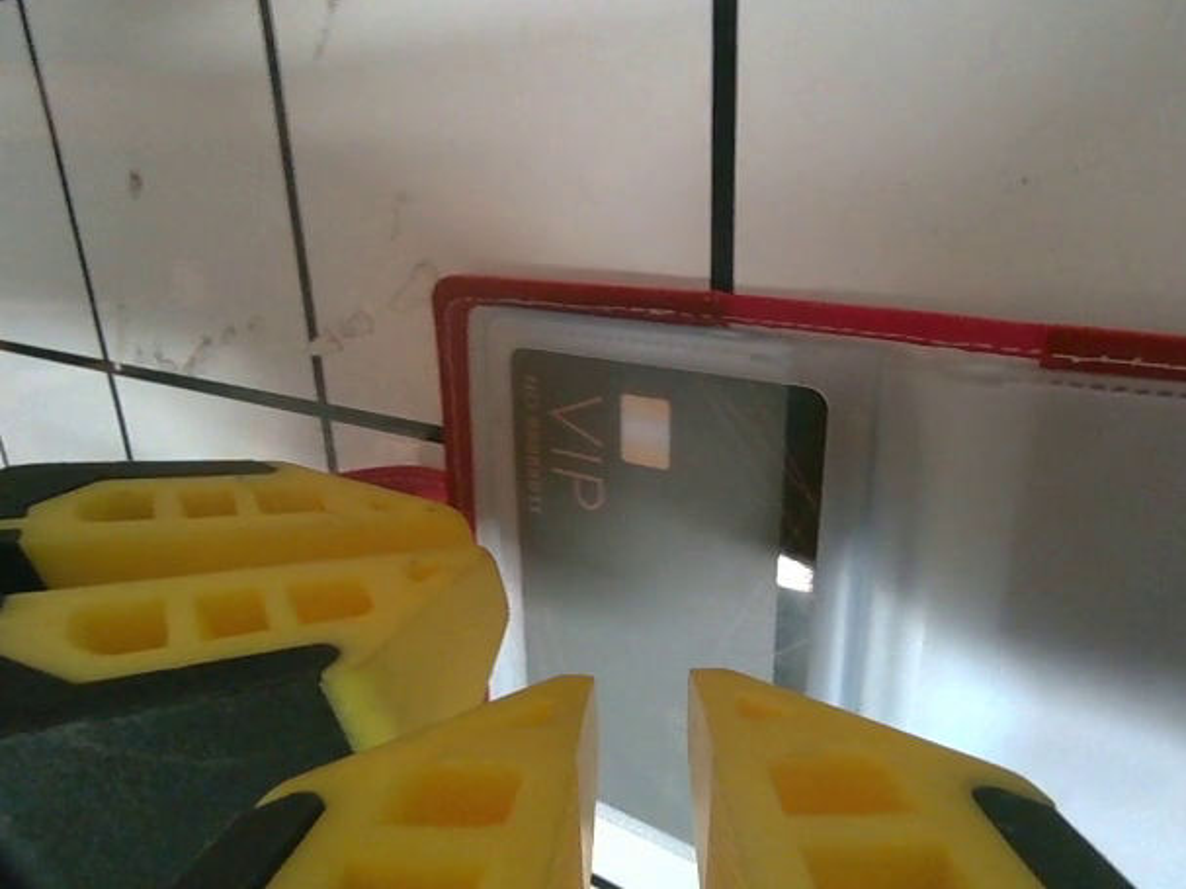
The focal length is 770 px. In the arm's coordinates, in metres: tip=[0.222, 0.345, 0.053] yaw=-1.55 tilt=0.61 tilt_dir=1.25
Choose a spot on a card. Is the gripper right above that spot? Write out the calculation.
Card: at (663, 520)
Where the gripper would land: (751, 606)
Error right in the picture ~ -0.015 m
Error up in the picture ~ 0.012 m
Picture right, in the arm's axes = (cos(yaw), sin(yaw)) = (cos(-1.55), sin(-1.55)) = (0.021, -1.000)
Picture up, in the arm's axes = (-sin(yaw), cos(yaw)) = (1.000, 0.021)
Move = error right * picture right + error up * picture up = -0.015 * (0.021, -1.000) + 0.012 * (1.000, 0.021) = (0.012, 0.015) m
New position = tip + move = (0.222, 0.345) + (0.012, 0.015) = (0.234, 0.360) m
Distance to move = sqrt(0.012**2 + 0.015**2) = 0.019 m
Lined up (within 0.02 m)? 0.019 < 0.02, so yes
